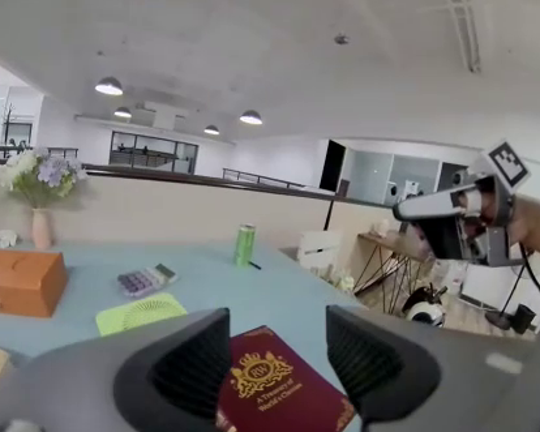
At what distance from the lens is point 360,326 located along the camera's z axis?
0.215ft

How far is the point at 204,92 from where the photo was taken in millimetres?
5014

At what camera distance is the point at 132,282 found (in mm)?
409

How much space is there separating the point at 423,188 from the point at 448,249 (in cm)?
529.7

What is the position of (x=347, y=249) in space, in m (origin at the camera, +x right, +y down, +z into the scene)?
(0.650, 0.286, 1.575)

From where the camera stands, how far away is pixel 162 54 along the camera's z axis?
10.458 feet

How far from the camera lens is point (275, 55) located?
3219 millimetres

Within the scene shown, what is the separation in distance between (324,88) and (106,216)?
453.2 cm

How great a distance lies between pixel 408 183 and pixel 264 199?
16.424ft

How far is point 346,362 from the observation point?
0.070 meters

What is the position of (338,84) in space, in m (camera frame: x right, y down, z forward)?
(1.400, -2.707, 3.464)

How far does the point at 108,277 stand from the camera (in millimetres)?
425

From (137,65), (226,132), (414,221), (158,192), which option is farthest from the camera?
(226,132)

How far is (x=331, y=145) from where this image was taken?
4.904 m

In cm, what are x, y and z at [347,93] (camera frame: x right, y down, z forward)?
(153.6, -243.7, 337.6)

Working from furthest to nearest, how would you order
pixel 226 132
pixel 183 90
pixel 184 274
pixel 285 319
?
pixel 226 132
pixel 183 90
pixel 184 274
pixel 285 319

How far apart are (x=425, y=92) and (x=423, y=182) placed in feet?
8.084

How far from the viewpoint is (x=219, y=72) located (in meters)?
3.993

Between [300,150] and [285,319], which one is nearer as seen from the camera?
[285,319]

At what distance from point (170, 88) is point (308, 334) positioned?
21.662ft

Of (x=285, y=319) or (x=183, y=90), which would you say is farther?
(x=183, y=90)

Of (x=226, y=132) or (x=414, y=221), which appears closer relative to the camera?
(x=414, y=221)

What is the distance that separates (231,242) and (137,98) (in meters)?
6.398
